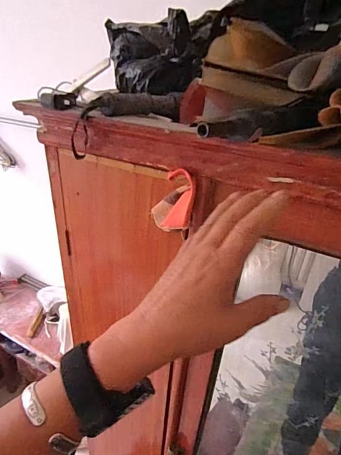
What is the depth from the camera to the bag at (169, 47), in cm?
69.8
